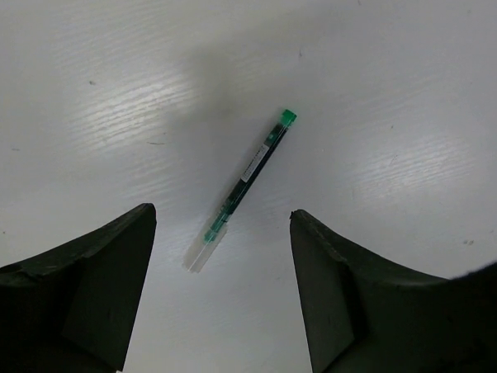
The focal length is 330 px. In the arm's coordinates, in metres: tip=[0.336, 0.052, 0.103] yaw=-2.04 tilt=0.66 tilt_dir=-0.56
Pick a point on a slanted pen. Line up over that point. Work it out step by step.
Slanted pen: at (247, 171)
Going straight down, the gripper lands at: (217, 173)
Offset right in the image ~ 0.021 m
Offset up in the image ~ 0.003 m
Image right, in the arm's axes = (cos(yaw), sin(yaw)) = (cos(-2.04), sin(-2.04)) = (-0.452, -0.892)
Image up, in the arm's axes = (-sin(yaw), cos(yaw)) = (0.892, -0.452)
Move = offset right * image right + offset up * image up = 0.021 * (-0.452, -0.892) + 0.003 * (0.892, -0.452) = (-0.007, -0.020) m
Goal = tip + move = (0.336, 0.052) + (-0.007, -0.020) = (0.329, 0.032) m
Length of the move = sqrt((-0.007)**2 + (-0.020)**2) = 0.021 m
Lined up before moving (within 0.02 m)? 0.021 >= 0.02, so no
